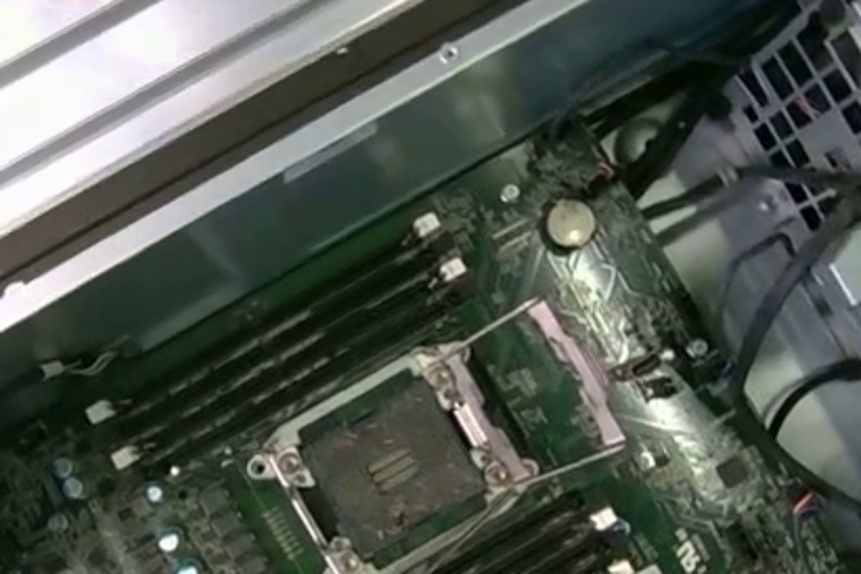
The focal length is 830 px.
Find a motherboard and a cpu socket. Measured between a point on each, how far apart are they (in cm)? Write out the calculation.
Motherboard: at (464, 428), depth: about 33.5 cm
Cpu socket: at (403, 461), depth: about 33.9 cm
Offset across the image: about 2.8 cm
Depth offset = 33.9 - 33.5 = 0.4 cm
Straight-line distance = sqrt(offset across the image^2 + depth offset^2) = sqrt(2.8^2 + 0.4^2) = 2.8 cm
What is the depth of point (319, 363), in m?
0.34
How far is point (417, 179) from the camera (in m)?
0.32
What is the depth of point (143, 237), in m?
0.19
